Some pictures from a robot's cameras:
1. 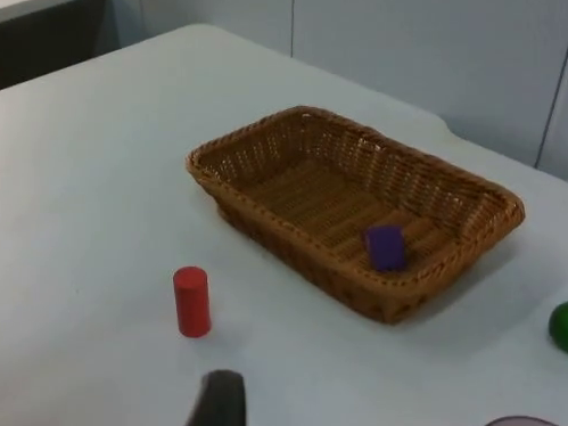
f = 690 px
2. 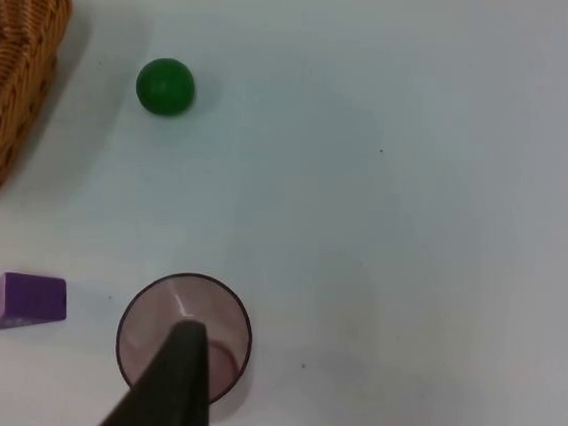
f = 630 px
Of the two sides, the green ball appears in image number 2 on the left.
